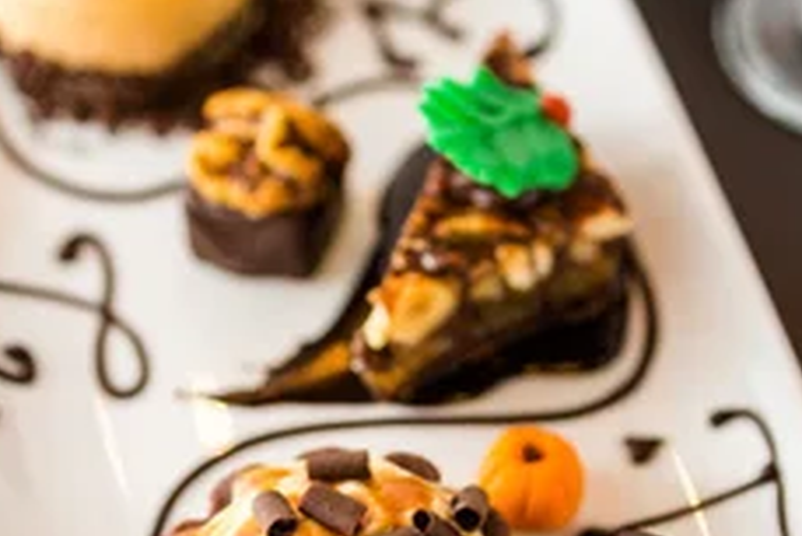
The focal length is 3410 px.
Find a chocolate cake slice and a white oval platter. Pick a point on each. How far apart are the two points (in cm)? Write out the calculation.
Chocolate cake slice: at (492, 239), depth ≈ 59.1 cm
White oval platter: at (208, 324), depth ≈ 61.2 cm
Gap in the image plane ≈ 5.3 cm
Depth gap = 61.2 − 59.1 = 2.1 cm
Distance = √(gap in the image plane² + depth gap²) = √(5.3² + 2.1²) = 5.7 cm
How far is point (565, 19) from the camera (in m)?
0.646
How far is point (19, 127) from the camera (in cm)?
64.5
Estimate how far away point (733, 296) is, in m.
0.594
